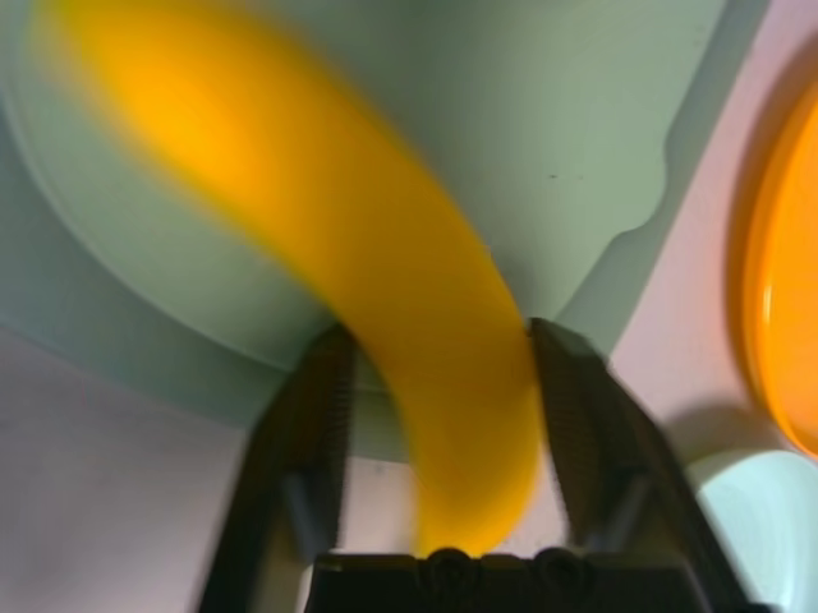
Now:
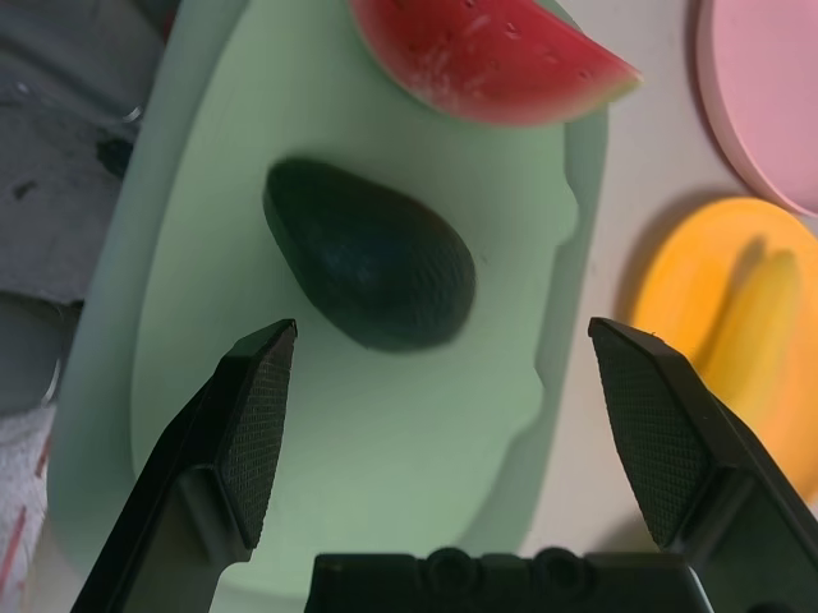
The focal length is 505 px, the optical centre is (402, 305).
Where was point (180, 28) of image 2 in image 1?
out of view
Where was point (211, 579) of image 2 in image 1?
on the gripper
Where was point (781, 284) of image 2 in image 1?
out of view
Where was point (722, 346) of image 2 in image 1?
out of view
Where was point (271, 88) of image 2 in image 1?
out of view
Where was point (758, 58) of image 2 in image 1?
out of view
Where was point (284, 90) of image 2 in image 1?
out of view
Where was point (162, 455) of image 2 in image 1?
on the gripper
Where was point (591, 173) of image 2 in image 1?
out of view
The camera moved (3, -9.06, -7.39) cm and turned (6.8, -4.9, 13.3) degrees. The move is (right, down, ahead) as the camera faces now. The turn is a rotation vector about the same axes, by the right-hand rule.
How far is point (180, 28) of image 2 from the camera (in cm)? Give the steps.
Same point in image 1: out of view, so can't triangulate
Depth by eye ≈ 18.8 cm
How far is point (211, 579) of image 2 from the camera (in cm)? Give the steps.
Same point in image 1: it moves with the camera, so can't triangulate
Depth by eye ≈ 8.6 cm
